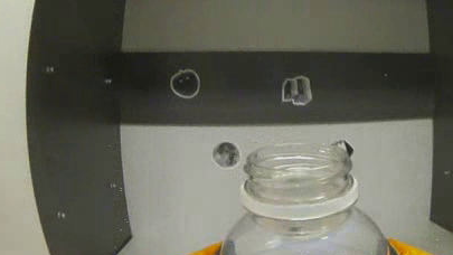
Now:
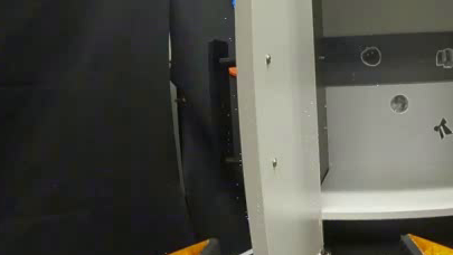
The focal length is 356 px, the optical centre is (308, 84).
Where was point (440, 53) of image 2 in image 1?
[288, 82]
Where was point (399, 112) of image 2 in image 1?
[226, 166]
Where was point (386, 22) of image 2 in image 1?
[210, 34]
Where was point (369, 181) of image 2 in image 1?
out of view
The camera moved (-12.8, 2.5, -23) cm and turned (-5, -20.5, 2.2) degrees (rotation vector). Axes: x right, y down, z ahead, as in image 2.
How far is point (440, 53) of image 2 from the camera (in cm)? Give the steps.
Same point in image 1: (288, 82)
Lens distortion: too large to triangulate
Estimated depth ≈ 70.3 cm
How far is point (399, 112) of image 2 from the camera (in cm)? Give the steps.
Same point in image 1: (226, 166)
Lens distortion: too large to triangulate
Estimated depth ≈ 72.3 cm
